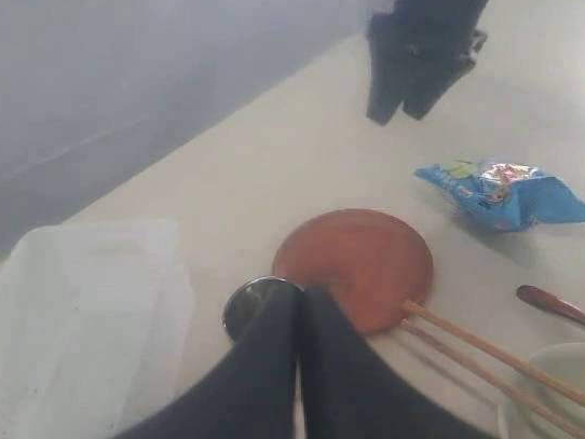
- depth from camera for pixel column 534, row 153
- approximately 0.601m
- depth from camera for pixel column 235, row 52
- approximately 0.988m
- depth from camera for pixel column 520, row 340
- approximately 0.441m
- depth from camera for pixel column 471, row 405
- approximately 0.411m
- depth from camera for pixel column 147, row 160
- approximately 0.966m
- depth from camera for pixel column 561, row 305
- approximately 0.451m
